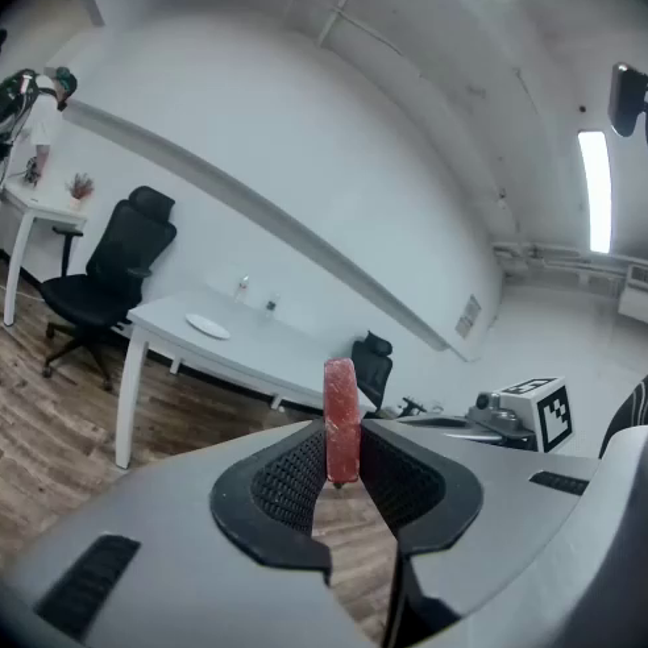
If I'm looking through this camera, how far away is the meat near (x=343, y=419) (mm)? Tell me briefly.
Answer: From the lens, the meat near (x=343, y=419) is about 102 mm away.
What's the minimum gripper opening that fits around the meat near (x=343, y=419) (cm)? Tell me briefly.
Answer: Measured across, the meat near (x=343, y=419) comes to 1.9 cm.
